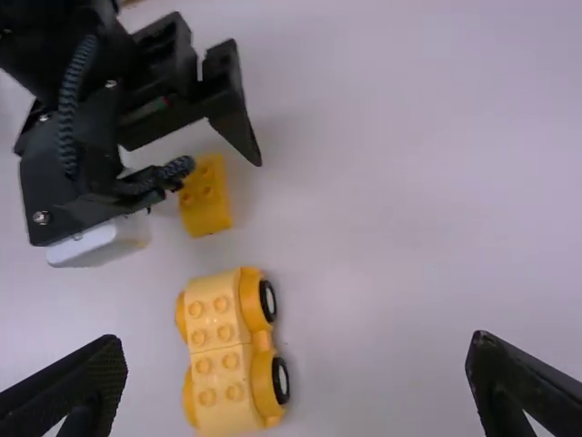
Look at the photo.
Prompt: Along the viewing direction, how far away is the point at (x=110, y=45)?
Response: roughly 161 millimetres

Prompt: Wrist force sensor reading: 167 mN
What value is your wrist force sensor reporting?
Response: My wrist force sensor is reporting 167 mN.

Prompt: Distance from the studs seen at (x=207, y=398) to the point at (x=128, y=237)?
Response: roughly 104 millimetres

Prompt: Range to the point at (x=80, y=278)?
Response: roughly 281 millimetres

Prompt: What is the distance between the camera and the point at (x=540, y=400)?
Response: roughly 67 millimetres

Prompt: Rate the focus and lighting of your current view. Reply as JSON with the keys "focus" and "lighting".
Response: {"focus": "slightly soft", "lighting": "bright"}

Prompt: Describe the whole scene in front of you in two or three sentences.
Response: A yellow toy vehicle built from studded bricks, with black and white wheels, sits on a pale, plain surface. Above it, a black mechanical arm with a cable and a white part is next to a small yellow brick. Two dark gripper fingers show at the lower left and lower right edges.

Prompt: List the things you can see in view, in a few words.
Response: Yellow toy car, yellow studded brick, black robot arm, dark gripper fingers, pale tabletop

